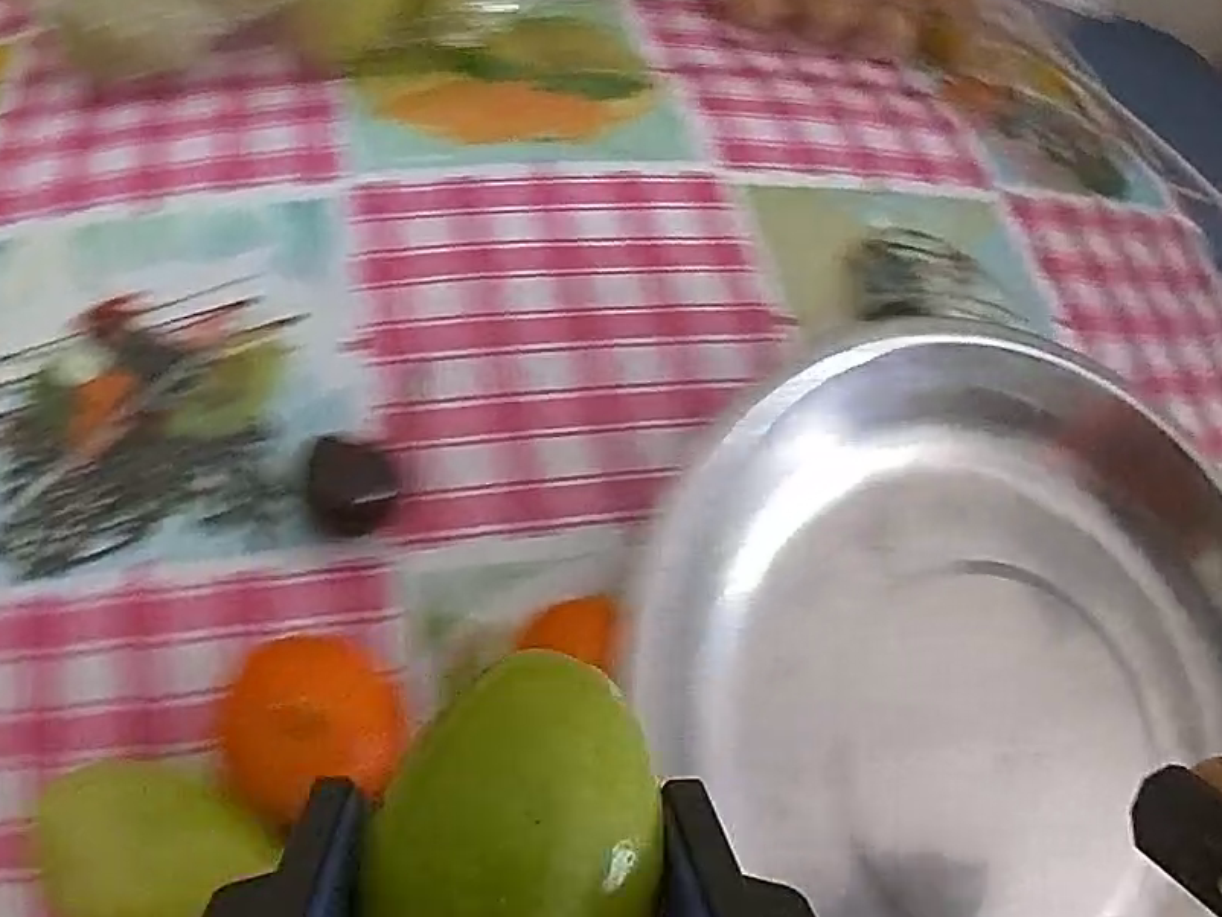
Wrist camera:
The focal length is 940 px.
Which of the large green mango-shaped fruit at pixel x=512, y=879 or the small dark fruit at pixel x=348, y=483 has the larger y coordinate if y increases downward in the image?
The large green mango-shaped fruit

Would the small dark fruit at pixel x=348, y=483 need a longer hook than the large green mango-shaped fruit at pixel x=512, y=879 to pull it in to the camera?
Yes

